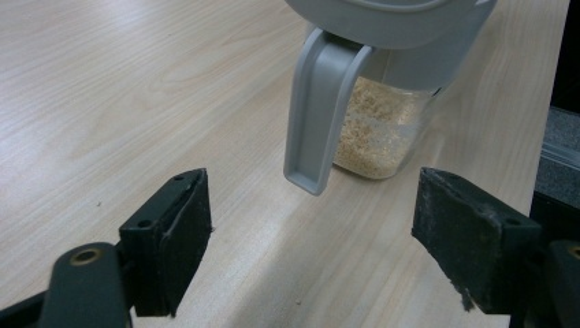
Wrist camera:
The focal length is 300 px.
Am I right that the handle seen at [333, 59] is wider than 4 centimeters? Answer yes or no.
Answer: No
What is the distance between the handle seen at [333, 59] and the jar seen at [387, 112], measured point to point in centimetres?
Answer: The 3D distance between the handle seen at [333, 59] and the jar seen at [387, 112] comes to 4.8 centimeters.
